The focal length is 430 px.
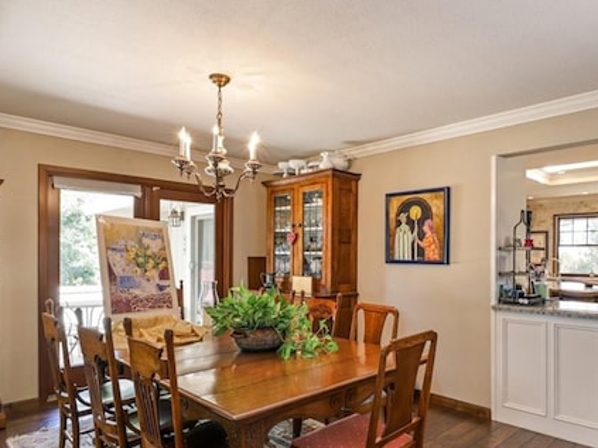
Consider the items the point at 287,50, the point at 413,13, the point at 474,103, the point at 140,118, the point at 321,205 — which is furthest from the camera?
the point at 321,205

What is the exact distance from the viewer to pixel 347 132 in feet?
13.5

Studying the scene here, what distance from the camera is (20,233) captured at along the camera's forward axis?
3.97m

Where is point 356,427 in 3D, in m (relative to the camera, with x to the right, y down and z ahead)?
(0.30, 1.05, 2.16)

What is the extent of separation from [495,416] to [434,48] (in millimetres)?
2887

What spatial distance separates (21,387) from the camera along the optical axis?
3893mm

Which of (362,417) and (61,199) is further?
(61,199)

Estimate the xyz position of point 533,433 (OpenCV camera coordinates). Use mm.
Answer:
(1813, 1616, 3101)

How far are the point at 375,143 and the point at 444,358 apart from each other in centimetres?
222

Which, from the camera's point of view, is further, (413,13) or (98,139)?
(98,139)

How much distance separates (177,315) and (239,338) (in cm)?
135

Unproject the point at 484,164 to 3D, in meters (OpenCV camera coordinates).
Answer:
(1.60, -0.51, 3.61)

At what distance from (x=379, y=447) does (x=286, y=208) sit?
11.2 feet

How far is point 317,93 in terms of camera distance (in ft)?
10.3

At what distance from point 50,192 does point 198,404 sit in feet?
10.1

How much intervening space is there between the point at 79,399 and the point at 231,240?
2.76 metres

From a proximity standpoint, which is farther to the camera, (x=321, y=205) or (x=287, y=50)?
(x=321, y=205)

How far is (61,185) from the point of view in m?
4.16

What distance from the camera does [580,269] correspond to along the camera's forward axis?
7488 millimetres

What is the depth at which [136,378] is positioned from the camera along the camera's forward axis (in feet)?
6.49

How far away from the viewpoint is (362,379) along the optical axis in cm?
202

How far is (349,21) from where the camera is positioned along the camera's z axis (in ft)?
7.13

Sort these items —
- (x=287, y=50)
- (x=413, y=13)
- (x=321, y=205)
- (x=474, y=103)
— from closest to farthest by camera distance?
(x=413, y=13), (x=287, y=50), (x=474, y=103), (x=321, y=205)
